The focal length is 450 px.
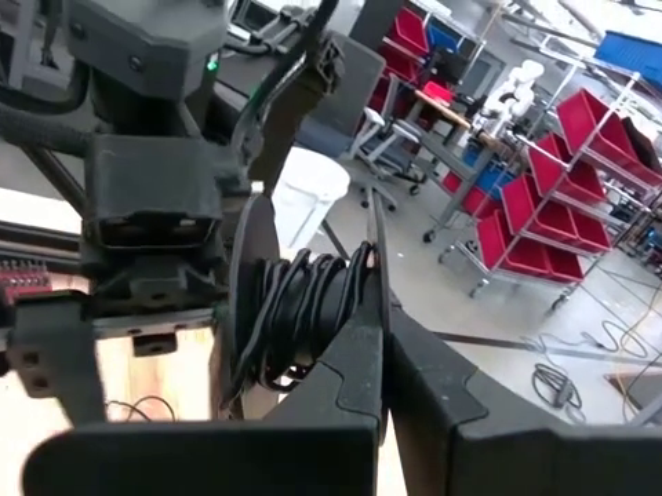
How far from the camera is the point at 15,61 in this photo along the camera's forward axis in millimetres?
2007

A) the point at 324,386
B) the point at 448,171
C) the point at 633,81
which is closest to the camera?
the point at 324,386

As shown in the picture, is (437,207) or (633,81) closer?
(633,81)

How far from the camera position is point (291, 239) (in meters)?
2.05

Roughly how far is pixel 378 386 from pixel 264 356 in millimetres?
59

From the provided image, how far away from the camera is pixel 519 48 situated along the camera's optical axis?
191.32 inches

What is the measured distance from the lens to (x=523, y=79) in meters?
3.20

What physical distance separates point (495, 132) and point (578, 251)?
113.0cm

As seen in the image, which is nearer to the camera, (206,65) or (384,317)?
(384,317)

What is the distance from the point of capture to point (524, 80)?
3.20m

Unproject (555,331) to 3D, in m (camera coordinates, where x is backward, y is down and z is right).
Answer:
(-3.398, 0.647, 1.739)

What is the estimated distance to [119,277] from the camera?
190mm

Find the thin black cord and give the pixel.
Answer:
[312,310]

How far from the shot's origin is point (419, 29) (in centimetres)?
451.8

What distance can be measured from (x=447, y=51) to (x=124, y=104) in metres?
4.94

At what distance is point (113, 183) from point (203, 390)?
446mm

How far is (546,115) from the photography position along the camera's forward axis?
126.10 inches

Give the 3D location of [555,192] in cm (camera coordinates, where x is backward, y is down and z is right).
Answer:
(-296.2, -37.6, 151.2)
